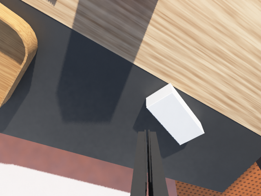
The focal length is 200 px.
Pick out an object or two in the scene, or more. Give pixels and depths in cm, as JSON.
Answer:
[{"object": "block", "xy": [174, 114], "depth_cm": 28.3}]

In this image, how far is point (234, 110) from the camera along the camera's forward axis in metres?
0.305

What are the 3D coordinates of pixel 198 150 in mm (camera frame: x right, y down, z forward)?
(123, 95, 358)

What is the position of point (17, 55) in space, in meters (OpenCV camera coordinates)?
(-0.148, -0.056, 0.272)

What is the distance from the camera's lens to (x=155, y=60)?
0.882ft

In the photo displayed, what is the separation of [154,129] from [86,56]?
16.1 centimetres

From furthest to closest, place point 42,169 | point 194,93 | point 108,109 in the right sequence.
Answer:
point 42,169, point 108,109, point 194,93

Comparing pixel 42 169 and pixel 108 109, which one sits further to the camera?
pixel 42 169

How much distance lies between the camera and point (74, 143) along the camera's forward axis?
36.1 cm

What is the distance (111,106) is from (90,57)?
0.273 feet

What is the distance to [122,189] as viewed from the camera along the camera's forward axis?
570 mm

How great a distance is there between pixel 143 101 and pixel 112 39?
0.103 metres

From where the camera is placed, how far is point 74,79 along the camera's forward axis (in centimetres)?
29.1

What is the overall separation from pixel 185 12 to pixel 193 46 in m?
0.044

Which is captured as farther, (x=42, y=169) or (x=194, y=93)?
(x=42, y=169)

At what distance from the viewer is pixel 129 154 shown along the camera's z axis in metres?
0.371

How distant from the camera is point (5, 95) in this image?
0.278 meters

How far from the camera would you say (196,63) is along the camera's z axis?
0.268 meters
